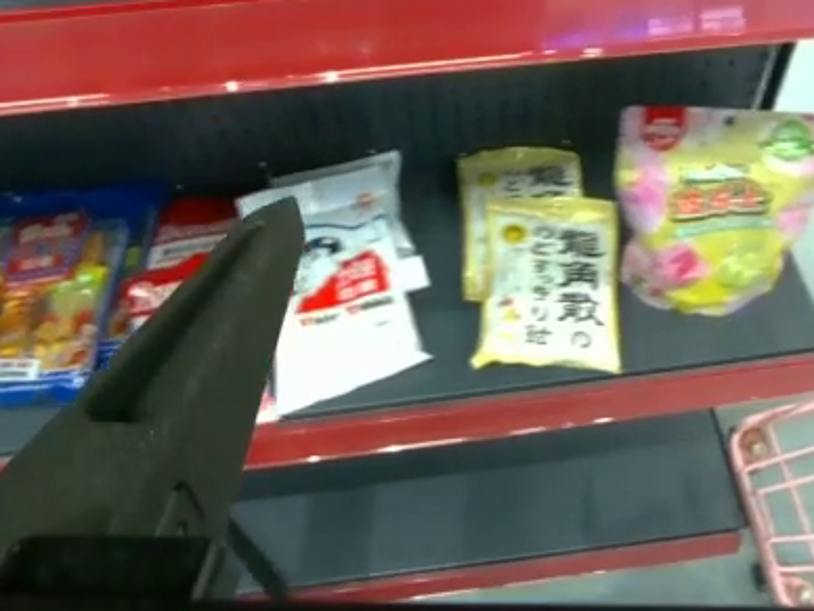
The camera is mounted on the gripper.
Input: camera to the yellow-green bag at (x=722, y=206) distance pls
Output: 590 millimetres
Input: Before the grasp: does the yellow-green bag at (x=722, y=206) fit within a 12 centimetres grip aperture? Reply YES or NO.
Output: NO
